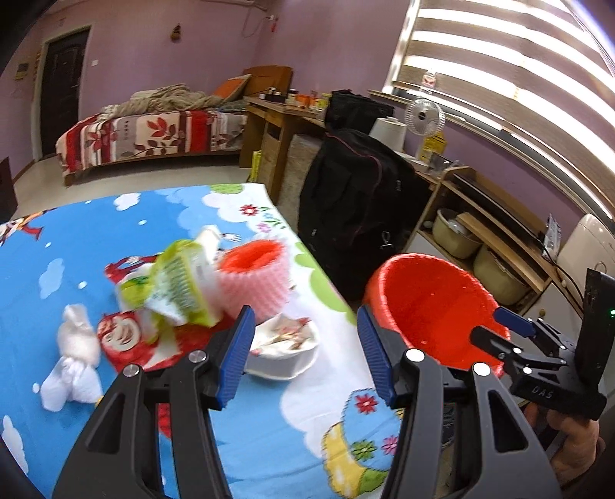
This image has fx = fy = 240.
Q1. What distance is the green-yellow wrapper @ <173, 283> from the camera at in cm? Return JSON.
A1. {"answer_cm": 18.8}

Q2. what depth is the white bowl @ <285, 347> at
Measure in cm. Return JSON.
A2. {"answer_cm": 20.1}

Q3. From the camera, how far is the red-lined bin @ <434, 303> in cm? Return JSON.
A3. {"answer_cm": 41.6}

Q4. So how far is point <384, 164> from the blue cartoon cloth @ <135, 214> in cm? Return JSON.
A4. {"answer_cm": 71.9}

